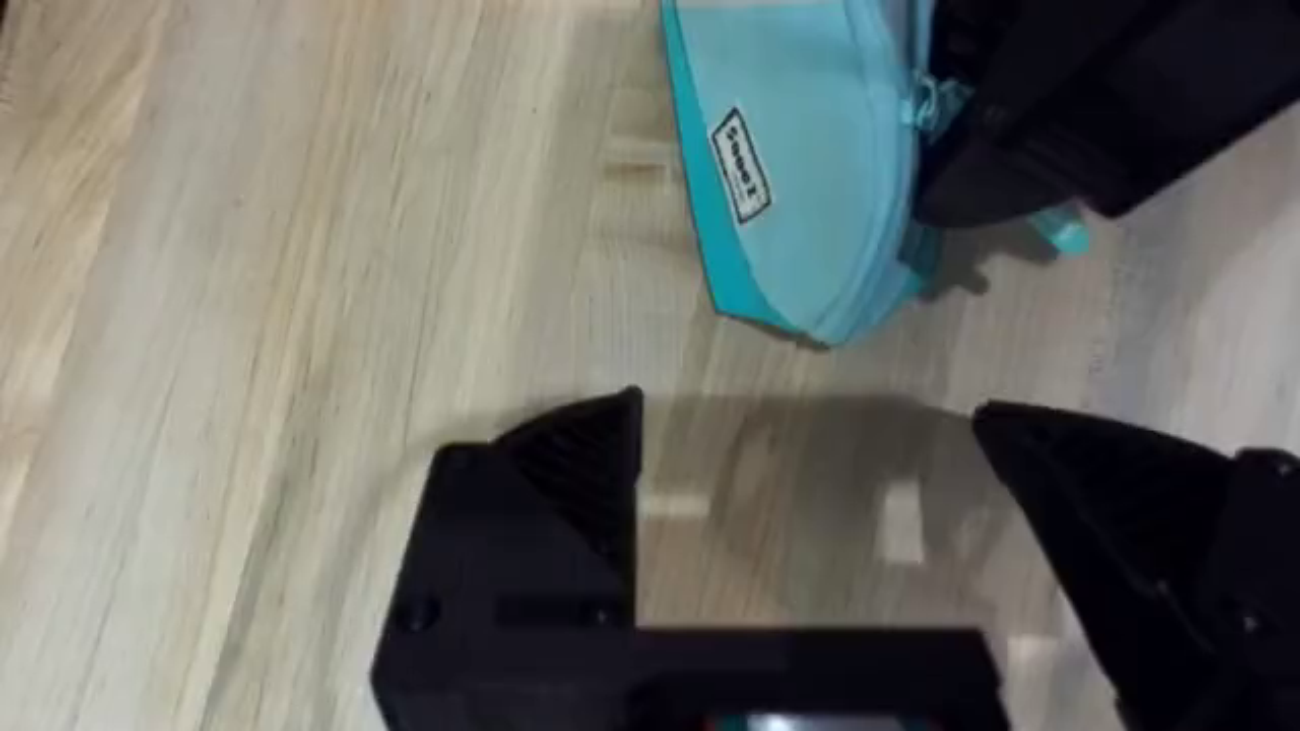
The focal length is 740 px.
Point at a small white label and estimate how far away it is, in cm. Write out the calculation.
Location: (740, 165)
Edge pixels: (725, 119), (756, 216)
Size in the image = sqrt((756 - 725)^2 + (216 - 119)^2) = 102 px
Real size ≈ 3.3 cm
Distance from the camera = focal length * real size / size in the image = 740 * 3.3 / 102 = 23.9 cm
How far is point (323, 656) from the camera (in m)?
0.262
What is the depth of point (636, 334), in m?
0.267
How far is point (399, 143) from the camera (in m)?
0.280
